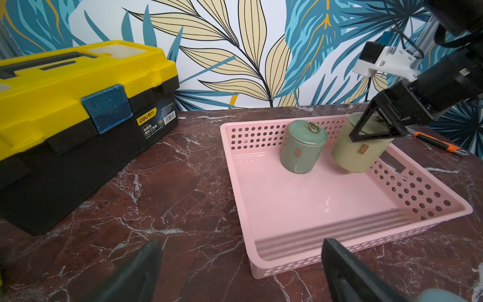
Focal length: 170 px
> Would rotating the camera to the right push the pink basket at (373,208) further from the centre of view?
no
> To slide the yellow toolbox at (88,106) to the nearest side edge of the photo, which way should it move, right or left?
left
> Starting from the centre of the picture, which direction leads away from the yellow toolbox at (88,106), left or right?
right
